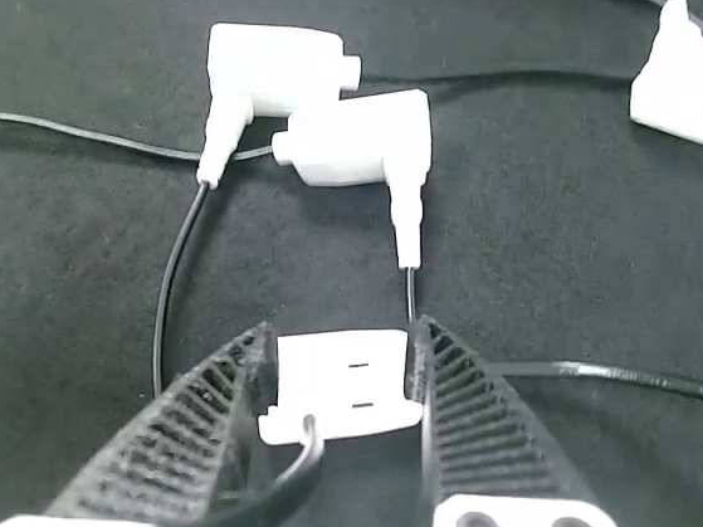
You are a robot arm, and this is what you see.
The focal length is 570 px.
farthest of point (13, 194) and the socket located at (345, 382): Point (13, 194).
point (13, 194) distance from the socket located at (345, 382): 14.9 cm.
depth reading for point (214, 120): 20.6 cm.
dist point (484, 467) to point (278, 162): 14.5 cm.
